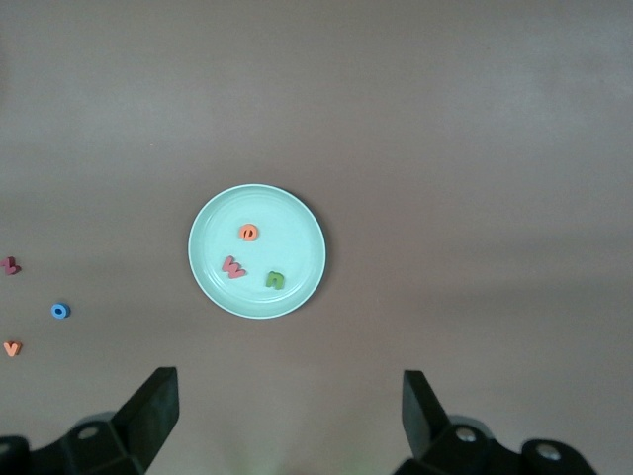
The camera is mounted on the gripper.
<question>Depth estimate for the green plate at <293, 231>, please. In metres, please.</question>
<answer>0.554 metres</answer>
<question>Depth estimate for point <76, 154>, please. In metres, please.</question>
<answer>0.558 metres</answer>
<question>Depth estimate for point <155, 270>, please. In metres, please.</question>
<answer>0.587 metres</answer>
<question>Depth estimate for point <227, 61>, please. In metres, please.</question>
<answer>0.517 metres</answer>
<question>Depth estimate for point <530, 147>, please. In metres, please.</question>
<answer>0.515 metres</answer>
